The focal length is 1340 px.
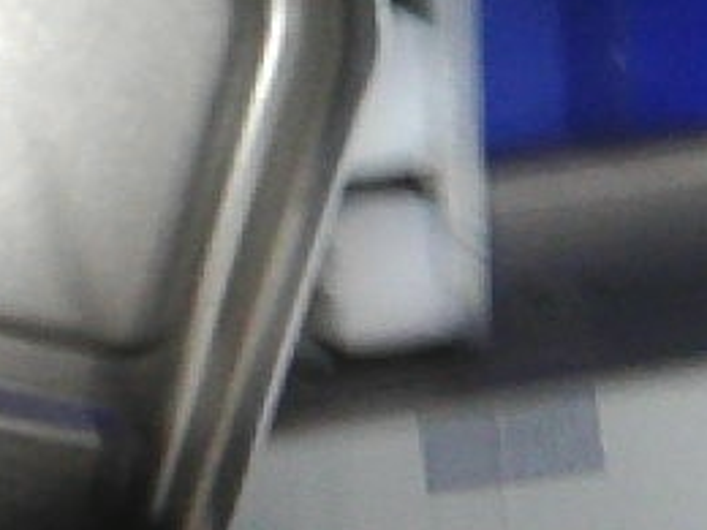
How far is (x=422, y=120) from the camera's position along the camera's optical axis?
0.808 ft

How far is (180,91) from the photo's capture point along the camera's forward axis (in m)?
0.113

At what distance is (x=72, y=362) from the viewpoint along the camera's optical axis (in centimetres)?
11.9

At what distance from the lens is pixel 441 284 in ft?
0.875

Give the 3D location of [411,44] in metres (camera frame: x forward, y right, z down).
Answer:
(0.241, 0.010, -0.039)

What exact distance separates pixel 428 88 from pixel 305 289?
139 millimetres

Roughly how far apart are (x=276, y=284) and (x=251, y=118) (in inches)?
0.56

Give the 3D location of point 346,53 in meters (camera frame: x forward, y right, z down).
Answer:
(0.110, -0.001, -0.017)

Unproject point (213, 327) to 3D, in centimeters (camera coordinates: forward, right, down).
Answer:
(11.6, -1.2, 0.5)

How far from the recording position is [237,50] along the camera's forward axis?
11.2 cm

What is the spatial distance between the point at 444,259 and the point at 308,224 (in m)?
0.152

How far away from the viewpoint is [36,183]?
114 millimetres

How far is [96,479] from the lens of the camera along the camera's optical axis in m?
0.120

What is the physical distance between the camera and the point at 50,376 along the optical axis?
119 millimetres

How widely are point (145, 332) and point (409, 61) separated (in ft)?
0.434

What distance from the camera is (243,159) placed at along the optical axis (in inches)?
4.52

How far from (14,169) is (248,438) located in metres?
0.031
